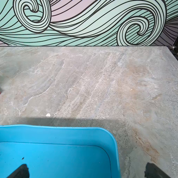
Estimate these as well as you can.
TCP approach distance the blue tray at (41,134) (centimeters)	6.0
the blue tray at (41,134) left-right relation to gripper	left
